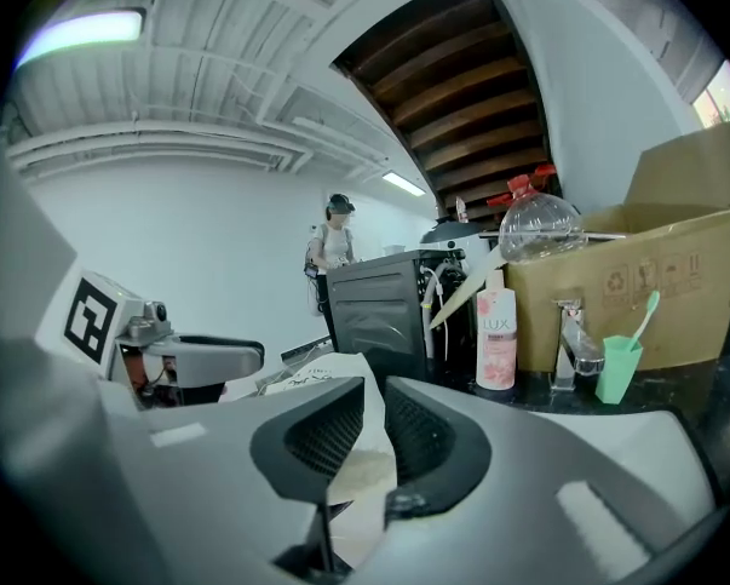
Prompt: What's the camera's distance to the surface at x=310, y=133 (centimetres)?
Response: 146 cm

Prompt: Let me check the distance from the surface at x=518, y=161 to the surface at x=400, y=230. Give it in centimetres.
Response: 260 cm

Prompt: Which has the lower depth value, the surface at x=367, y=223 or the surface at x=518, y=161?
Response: The surface at x=518, y=161

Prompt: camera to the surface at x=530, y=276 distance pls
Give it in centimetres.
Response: 25 cm

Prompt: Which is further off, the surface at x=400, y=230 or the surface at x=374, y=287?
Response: The surface at x=400, y=230

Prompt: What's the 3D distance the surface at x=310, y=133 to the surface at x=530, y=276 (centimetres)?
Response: 217 cm

